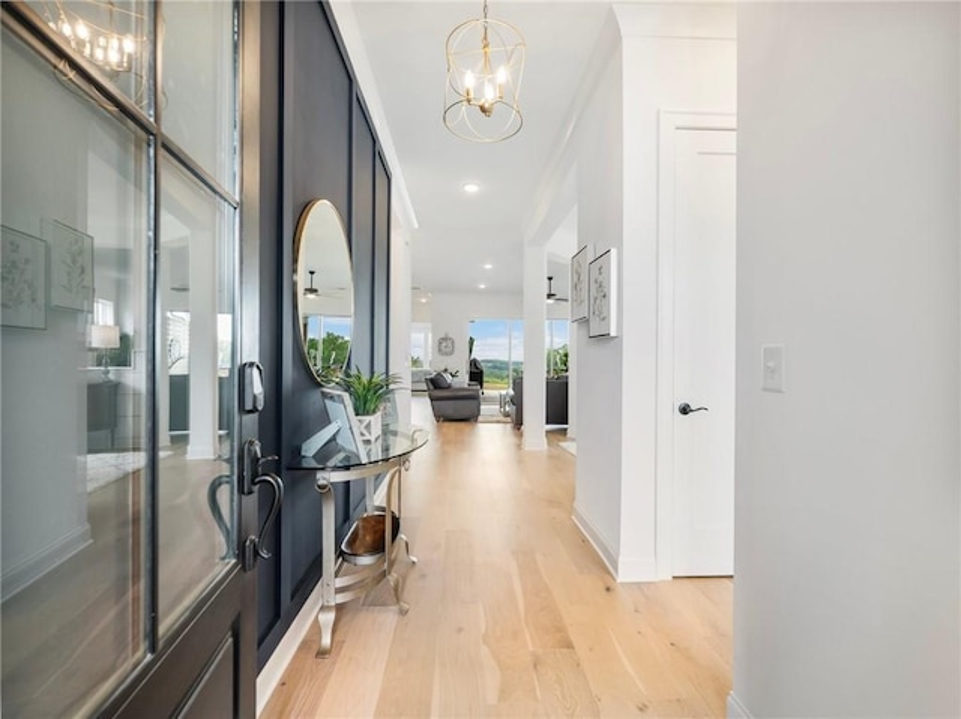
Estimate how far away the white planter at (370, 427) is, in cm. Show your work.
Edges: (373, 413), (373, 443)
Actual size ≈ 13.2 cm
Size in pixels = 443 − 413 = 30 px
Focal length ≈ 450 px
Depth = focal length × actual size ÷ size in pixels = 450 × 13.2 ÷ 30 = 198.0 cm
